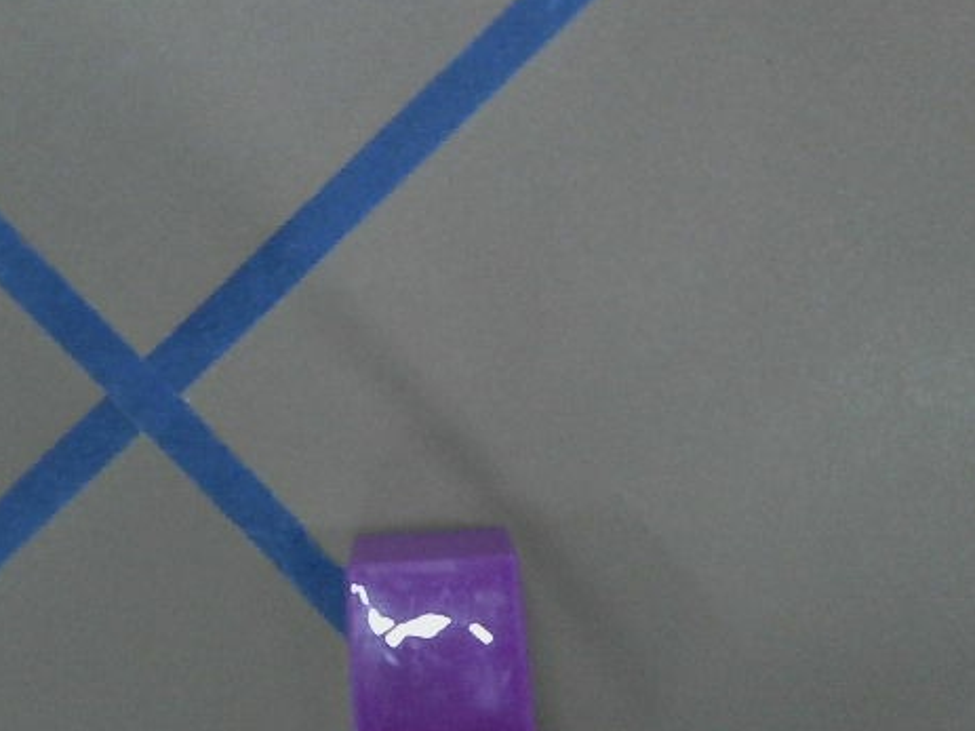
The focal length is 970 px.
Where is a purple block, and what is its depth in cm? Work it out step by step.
Location: (441, 683)
Edge pixels: (353, 685), (529, 672)
Size in the image = sqrt((529 - 353)^2 + (685 - 672)^2) = 176 px
Physical size ≈ 3.1 cm
Depth = focal length * physical size / size in the image = 970 * 3.1 / 176 = 17.1 cm
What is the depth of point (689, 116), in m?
0.183
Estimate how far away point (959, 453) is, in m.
0.188
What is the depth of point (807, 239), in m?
0.185
